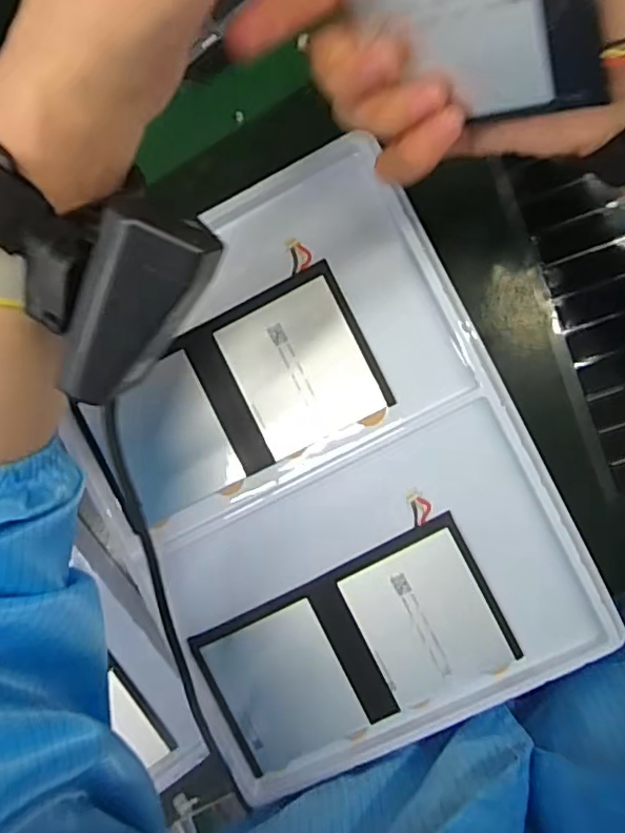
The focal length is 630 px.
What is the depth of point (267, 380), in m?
0.36
